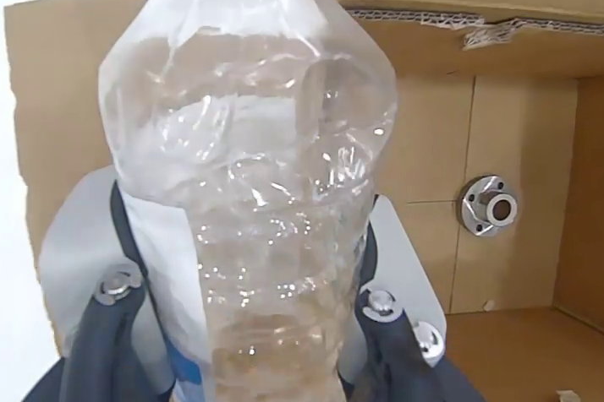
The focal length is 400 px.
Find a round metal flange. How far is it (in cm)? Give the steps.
Location: (486, 207)
Opposite edges: (460, 221), (512, 191)
Span in the image = √((512 − 460)² + (221 − 191)²) = 60 px
Physical span ≈ 4.9 cm
Distance = focal length × physical span / span in the image = 400 × 4.9 / 60 = 32.7 cm
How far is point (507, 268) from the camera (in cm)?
35.1
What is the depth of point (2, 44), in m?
0.29
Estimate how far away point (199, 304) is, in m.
0.09
